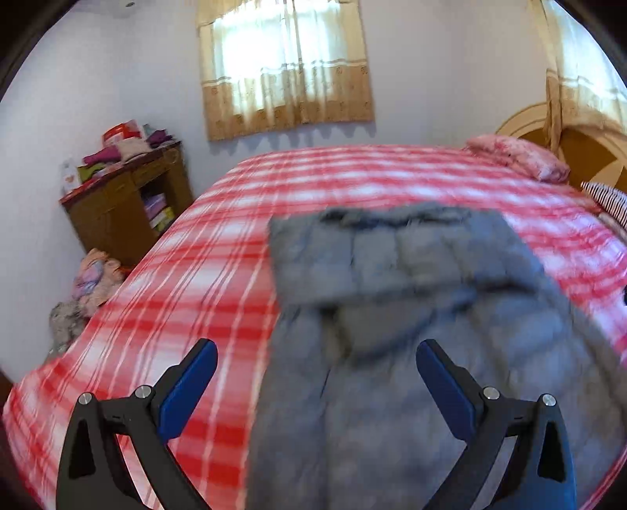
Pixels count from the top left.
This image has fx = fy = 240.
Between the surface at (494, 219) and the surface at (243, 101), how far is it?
About 84.8 in apart.

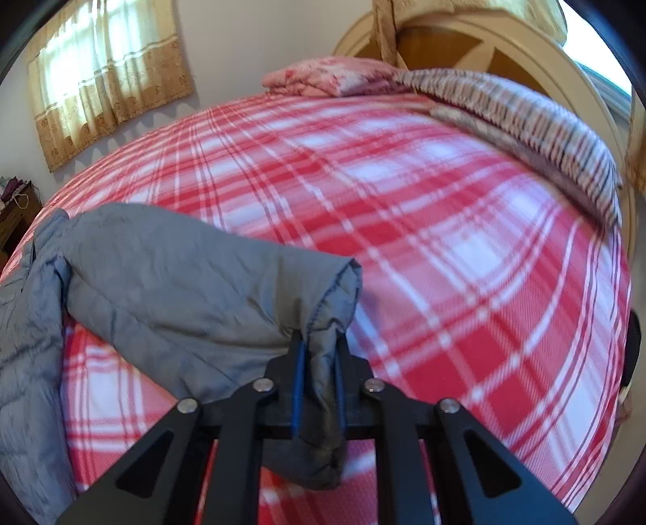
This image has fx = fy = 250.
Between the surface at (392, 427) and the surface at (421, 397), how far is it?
About 3.1 in apart.

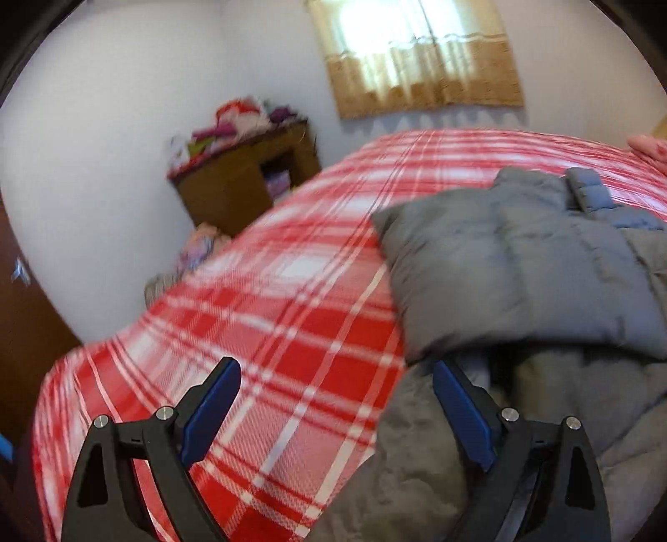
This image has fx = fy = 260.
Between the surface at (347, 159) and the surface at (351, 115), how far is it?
About 57.2 in apart.

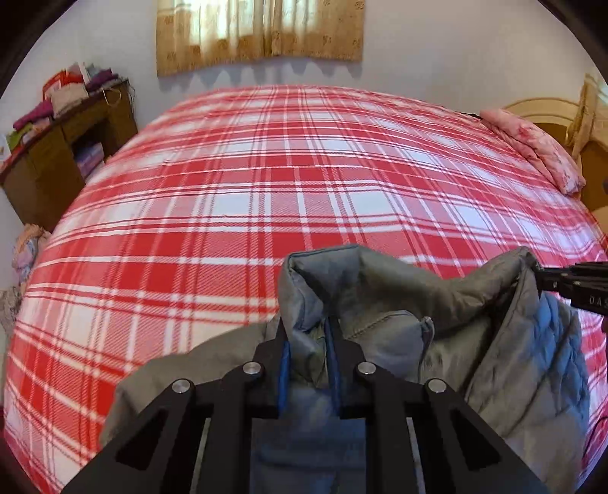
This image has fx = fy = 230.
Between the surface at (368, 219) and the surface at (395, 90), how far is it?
About 73.7 in apart.

